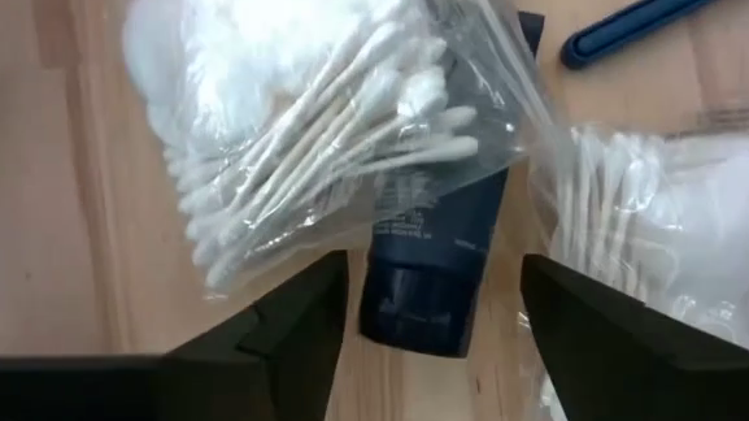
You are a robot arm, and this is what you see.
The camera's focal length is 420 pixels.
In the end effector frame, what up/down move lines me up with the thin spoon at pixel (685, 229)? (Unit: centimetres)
No thin spoon in view, so I can't say.
